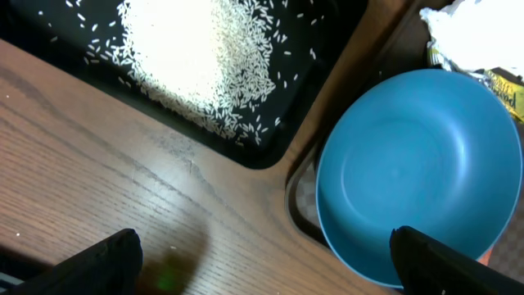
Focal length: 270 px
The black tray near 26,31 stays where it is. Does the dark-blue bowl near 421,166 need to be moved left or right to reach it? left
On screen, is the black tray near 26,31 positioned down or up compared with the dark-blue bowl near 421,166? up
